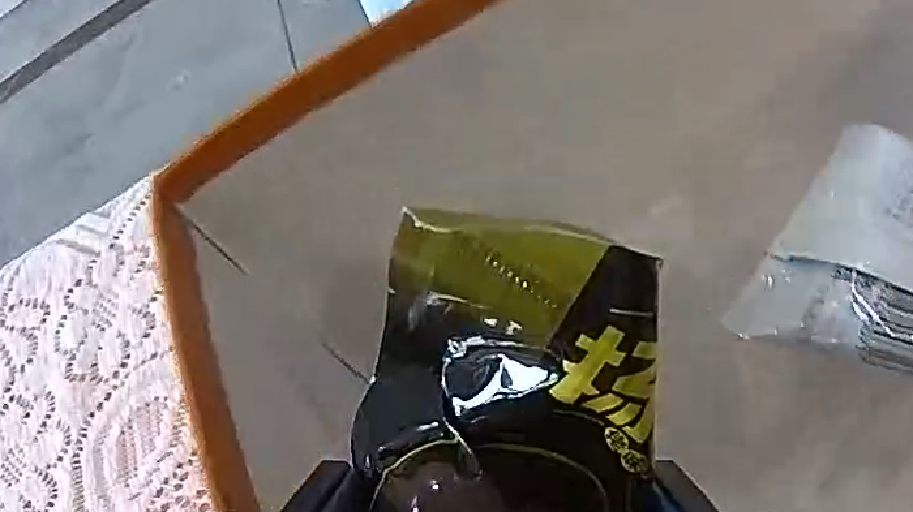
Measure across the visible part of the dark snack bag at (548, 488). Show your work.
Physical span: about 3.6 cm
Endpoints: (369, 477), (645, 495)
Span in the image = sqrt((645 - 369)^2 + (495 - 477)^2) = 277 px
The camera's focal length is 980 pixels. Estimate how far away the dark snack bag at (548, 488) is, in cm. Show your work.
Depth = focal length * physical span / span in the image = 980 * 3.6 / 277 = 12.7 cm
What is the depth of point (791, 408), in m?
0.24
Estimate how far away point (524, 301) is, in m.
0.12
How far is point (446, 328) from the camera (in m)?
0.13
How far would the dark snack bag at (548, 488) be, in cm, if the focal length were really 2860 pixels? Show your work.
Depth = focal length * physical span / span in the image = 2860 * 3.6 / 277 = 37.2 cm
